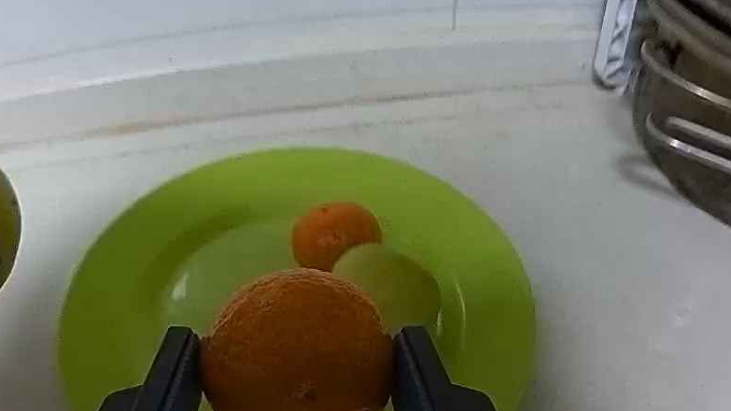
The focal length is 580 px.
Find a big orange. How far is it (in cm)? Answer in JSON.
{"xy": [295, 362], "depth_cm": 10.3}
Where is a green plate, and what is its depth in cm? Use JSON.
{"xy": [206, 233], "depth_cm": 31.1}
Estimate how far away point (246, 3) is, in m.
0.377
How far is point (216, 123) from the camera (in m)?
0.410
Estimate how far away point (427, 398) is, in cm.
8.7
